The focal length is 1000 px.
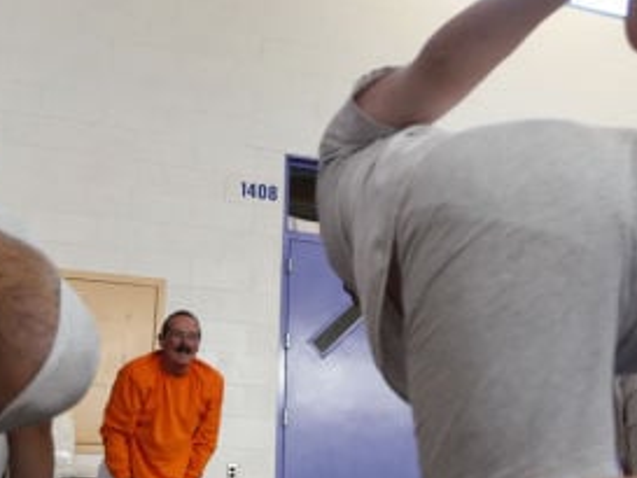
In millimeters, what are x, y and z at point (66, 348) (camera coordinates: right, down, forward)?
(-310, 136, 1261)

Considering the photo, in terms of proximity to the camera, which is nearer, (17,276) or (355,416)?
(17,276)

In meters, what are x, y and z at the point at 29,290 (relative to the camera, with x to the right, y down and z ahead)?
(-0.35, 0.06, 1.24)

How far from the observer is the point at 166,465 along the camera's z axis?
532 centimetres

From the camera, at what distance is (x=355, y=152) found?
4.44ft

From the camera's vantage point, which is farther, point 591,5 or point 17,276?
point 591,5

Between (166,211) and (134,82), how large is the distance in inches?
33.2

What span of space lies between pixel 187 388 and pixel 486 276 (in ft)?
15.2

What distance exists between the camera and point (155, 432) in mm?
5313

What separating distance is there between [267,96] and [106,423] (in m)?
2.41

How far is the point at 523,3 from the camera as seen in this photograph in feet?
4.12

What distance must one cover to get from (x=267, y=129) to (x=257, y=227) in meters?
0.67

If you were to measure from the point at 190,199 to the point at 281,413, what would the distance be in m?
1.43

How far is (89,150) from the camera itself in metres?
6.11

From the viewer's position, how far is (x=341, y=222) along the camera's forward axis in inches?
51.7

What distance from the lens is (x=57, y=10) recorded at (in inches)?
248

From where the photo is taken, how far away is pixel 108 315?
5913 mm

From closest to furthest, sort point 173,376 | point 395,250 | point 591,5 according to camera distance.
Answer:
1. point 395,250
2. point 173,376
3. point 591,5

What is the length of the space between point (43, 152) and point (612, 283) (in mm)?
5421

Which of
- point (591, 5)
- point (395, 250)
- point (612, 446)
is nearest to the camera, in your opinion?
point (612, 446)

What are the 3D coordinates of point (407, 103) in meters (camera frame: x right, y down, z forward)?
(0.12, -0.17, 1.30)

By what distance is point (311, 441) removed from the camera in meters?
6.18

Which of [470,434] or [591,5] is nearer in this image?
[470,434]
